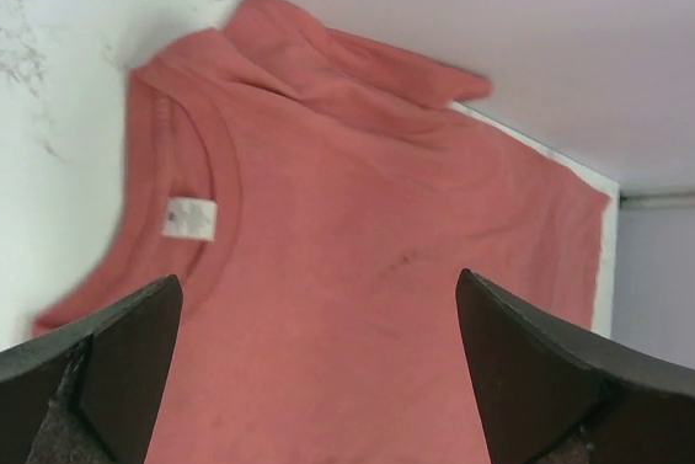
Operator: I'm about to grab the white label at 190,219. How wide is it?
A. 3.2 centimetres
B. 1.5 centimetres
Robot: A
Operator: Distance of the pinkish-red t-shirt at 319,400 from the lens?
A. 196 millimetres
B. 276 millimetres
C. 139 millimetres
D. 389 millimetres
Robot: D
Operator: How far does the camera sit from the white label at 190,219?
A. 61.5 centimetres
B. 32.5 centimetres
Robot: B
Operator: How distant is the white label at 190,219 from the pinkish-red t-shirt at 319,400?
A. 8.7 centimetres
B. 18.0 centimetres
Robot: B
